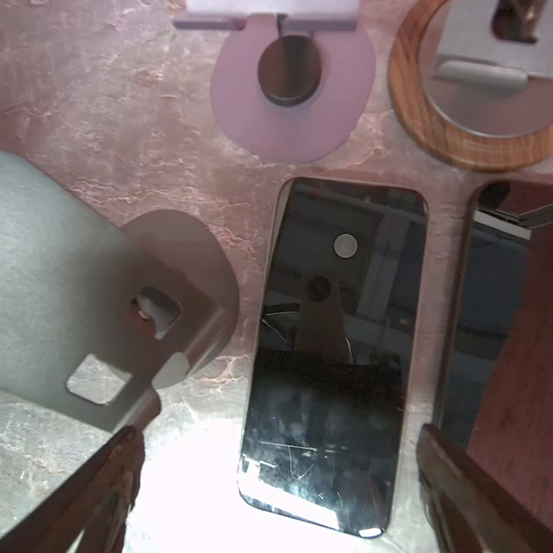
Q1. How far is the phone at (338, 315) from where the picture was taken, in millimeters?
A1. 143

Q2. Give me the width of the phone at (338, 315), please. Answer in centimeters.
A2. 6.8

